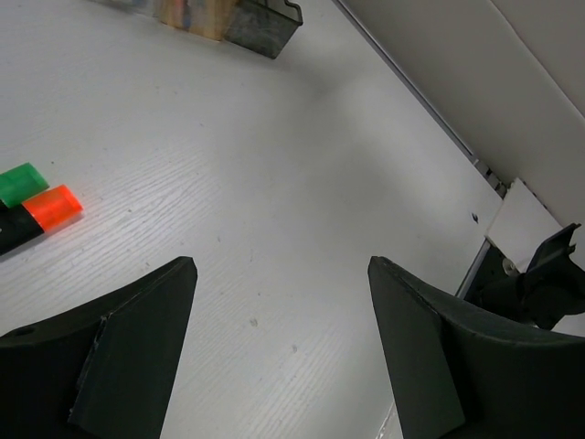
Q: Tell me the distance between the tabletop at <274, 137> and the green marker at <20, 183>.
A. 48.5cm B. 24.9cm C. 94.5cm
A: B.
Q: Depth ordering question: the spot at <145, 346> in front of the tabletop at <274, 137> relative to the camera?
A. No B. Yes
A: B.
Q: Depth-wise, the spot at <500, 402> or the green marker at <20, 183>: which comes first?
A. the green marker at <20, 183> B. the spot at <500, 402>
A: B.
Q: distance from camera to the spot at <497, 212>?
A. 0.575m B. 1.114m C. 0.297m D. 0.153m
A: A.
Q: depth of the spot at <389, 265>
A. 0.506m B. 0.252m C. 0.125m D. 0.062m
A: C.
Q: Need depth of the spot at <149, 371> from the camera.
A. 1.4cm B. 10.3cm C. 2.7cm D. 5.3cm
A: B.
